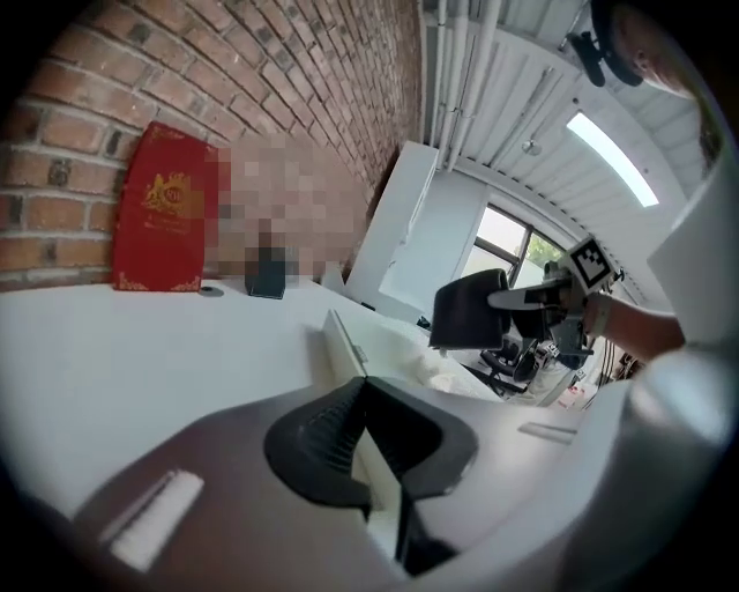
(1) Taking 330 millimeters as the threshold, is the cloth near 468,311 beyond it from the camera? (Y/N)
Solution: N
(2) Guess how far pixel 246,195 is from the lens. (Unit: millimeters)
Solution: Along the camera's viewing axis, pixel 246,195 is 371 millimeters out.
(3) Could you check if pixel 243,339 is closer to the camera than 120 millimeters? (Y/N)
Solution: N
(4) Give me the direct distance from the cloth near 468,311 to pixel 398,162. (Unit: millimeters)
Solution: Taking depth into account, the cloth near 468,311 and pixel 398,162 are 1340 millimeters apart.
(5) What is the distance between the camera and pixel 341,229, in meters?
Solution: The depth of pixel 341,229 is 0.979 meters.
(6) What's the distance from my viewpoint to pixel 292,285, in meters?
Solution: The z-distance from the camera to pixel 292,285 is 0.607 meters.
